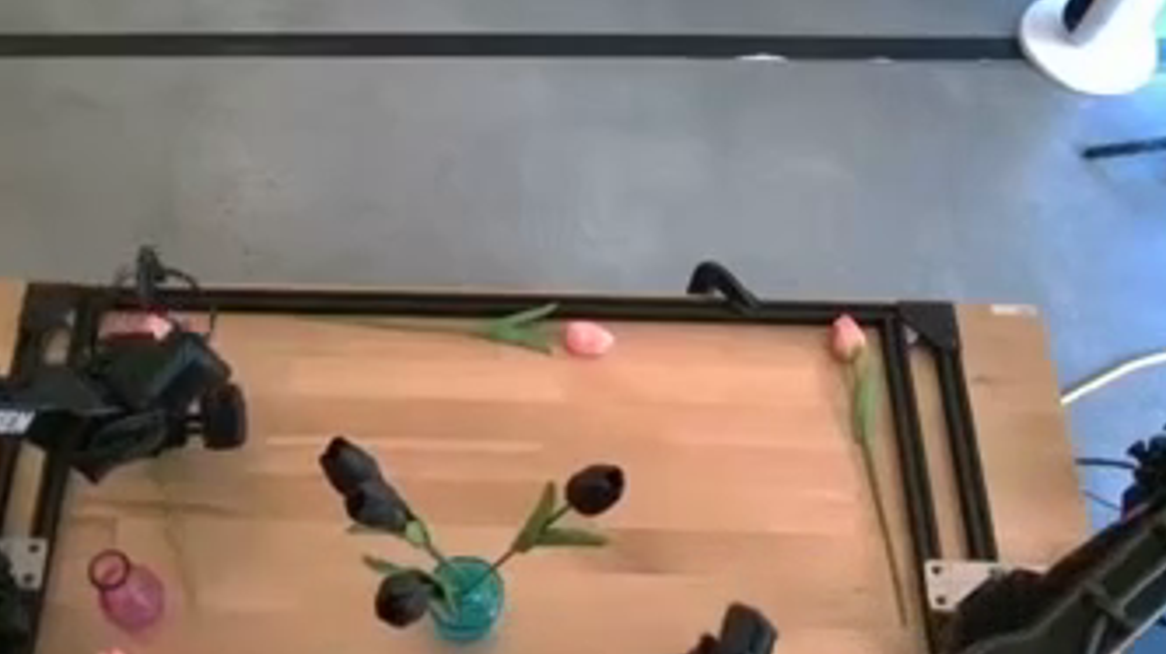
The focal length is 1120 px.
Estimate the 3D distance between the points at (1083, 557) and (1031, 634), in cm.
24.4
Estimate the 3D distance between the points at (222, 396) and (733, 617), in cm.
56.2
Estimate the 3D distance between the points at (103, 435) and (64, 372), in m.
0.06
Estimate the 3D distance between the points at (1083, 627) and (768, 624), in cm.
17.4
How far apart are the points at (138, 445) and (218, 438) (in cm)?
12.0
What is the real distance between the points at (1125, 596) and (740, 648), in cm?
21.0
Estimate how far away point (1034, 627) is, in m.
0.60
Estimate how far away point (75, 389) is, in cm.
88.2
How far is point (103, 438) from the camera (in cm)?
88.9
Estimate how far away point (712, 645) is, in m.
0.70
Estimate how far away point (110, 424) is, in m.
0.89
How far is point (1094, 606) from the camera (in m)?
0.61
